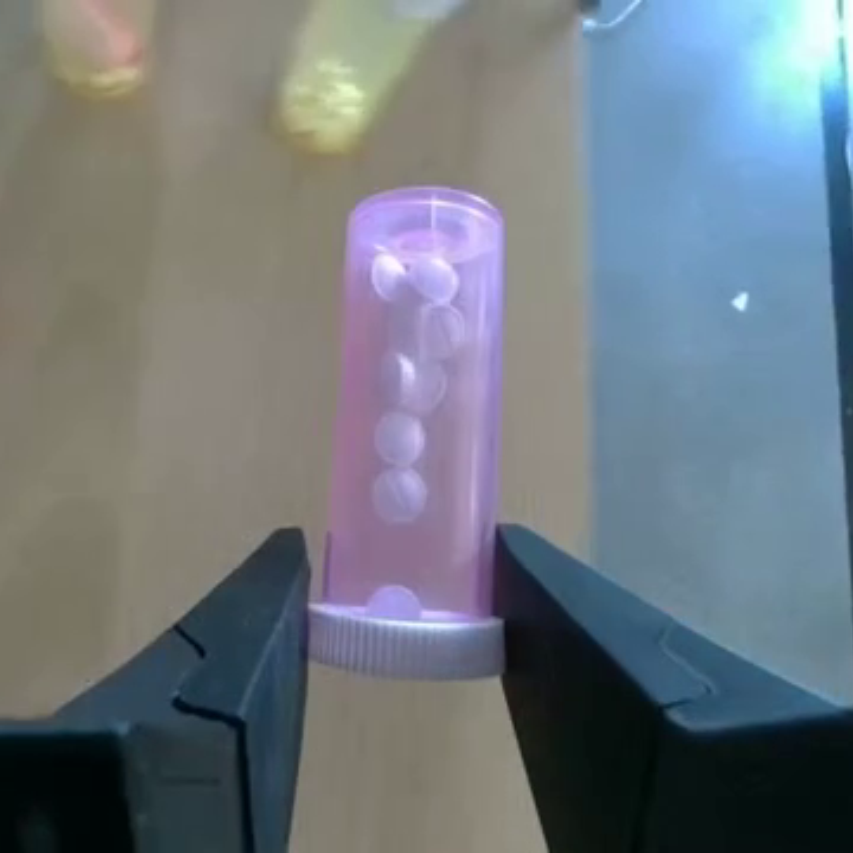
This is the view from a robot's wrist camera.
The width across the pink-bodied bottle @ x=403, y=321 works out to 2.4 centimetres.
The depth of the pink-bodied bottle @ x=403, y=321 is 11.3 centimetres.
